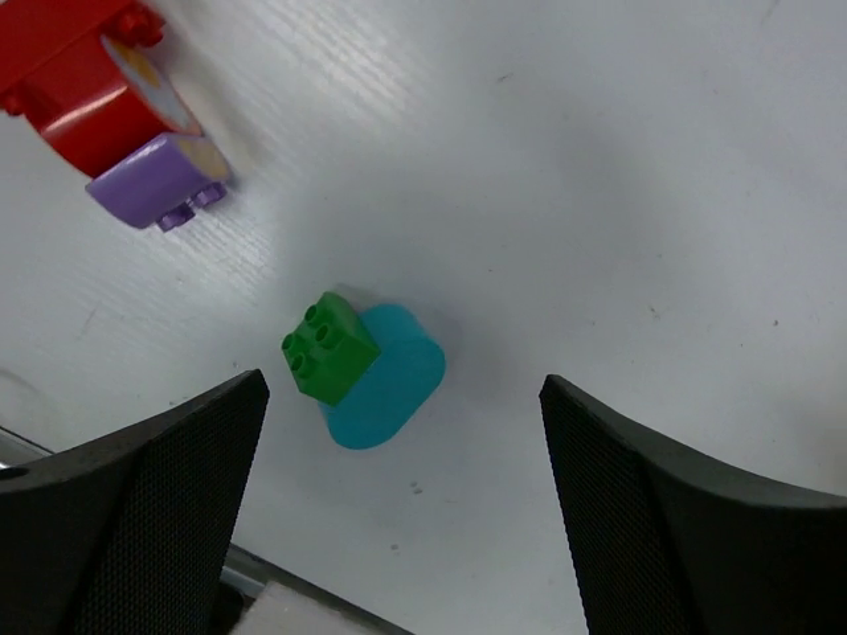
How far to the left or right of where the gripper is pointing is the green lego?
A: left: 3 centimetres
B: right: 3 centimetres
A: left: 3 centimetres
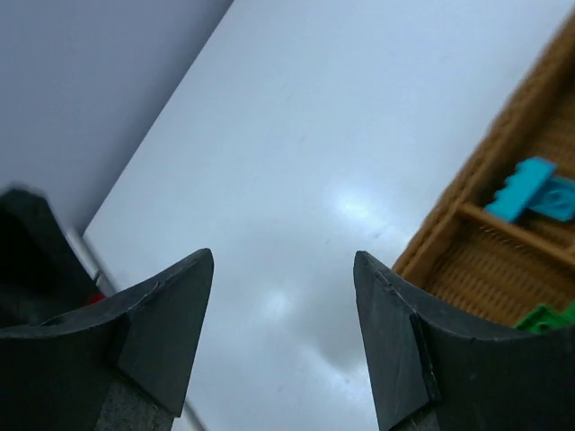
How far to the left or right of where the gripper is pointing is the teal-blue lego at (x=534, y=171)?
A: right: 21 centimetres
B: left: 21 centimetres
A: right: 21 centimetres
